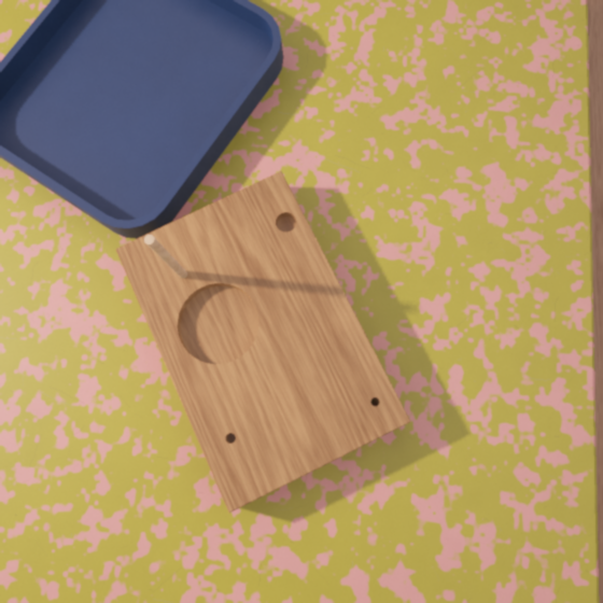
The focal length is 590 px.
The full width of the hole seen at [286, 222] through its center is 0.5 inches.
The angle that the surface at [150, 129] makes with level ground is 0 deg.
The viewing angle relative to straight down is 12 deg.
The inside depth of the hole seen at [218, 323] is 0.3 inches.
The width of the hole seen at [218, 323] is 1.8 inches.
